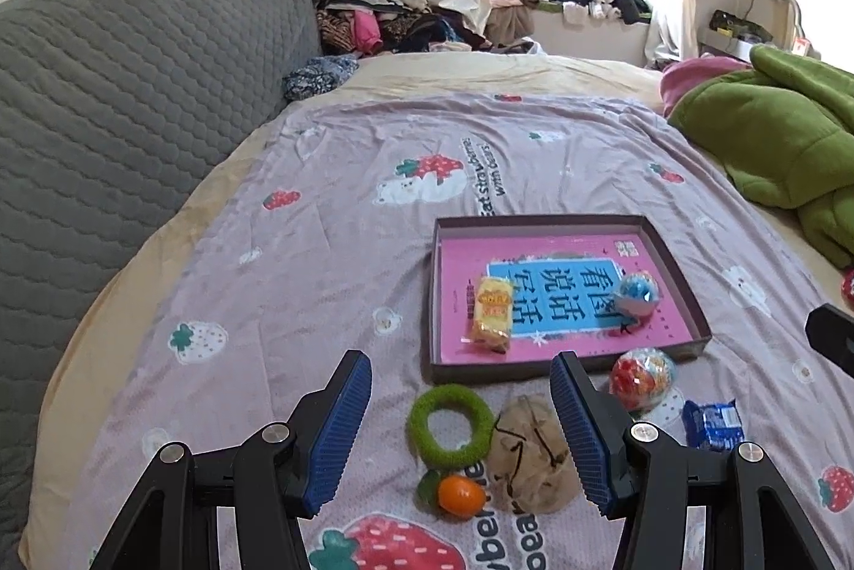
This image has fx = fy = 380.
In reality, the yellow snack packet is 3.9 centimeters wide.
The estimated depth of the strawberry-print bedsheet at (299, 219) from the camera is 53.9 centimeters.
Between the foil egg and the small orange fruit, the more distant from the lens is the foil egg.
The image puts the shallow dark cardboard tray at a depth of 43.2 centimeters.
